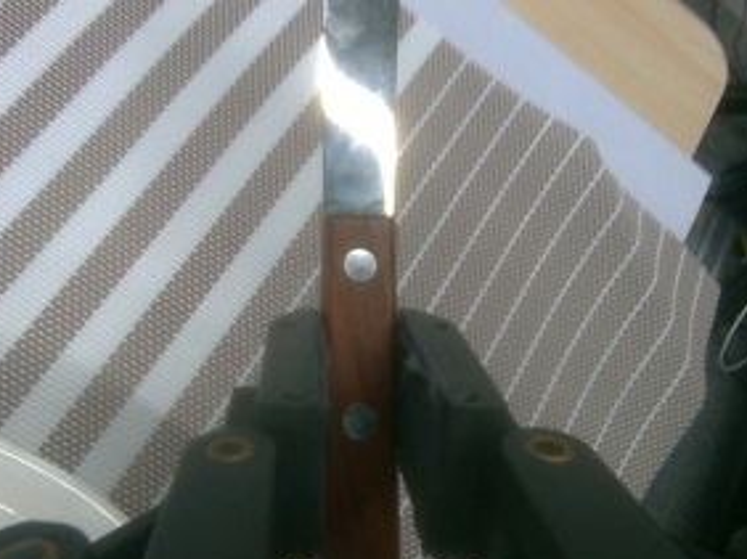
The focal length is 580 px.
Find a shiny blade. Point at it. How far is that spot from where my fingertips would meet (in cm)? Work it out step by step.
Where the fingertips would meet: at (351, 351), depth: about 11.2 cm
Shiny blade: at (372, 78), depth: about 9.1 cm
Ahead = object depth - fingertip depth = 9.1 - 11.2 = -2.1 cm
Right of the fingertips: about 0.2 cm
Down from the fingertips: about -4.4 cm
Total distance = sqrt(ahead^2 + right^2 + down^2) = sqrt((-2.1)^2 + 0.2^2 + (-4.4)^2) = 4.9 cm
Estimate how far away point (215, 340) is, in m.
0.177
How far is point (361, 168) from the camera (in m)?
0.091
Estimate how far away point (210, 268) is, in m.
0.180
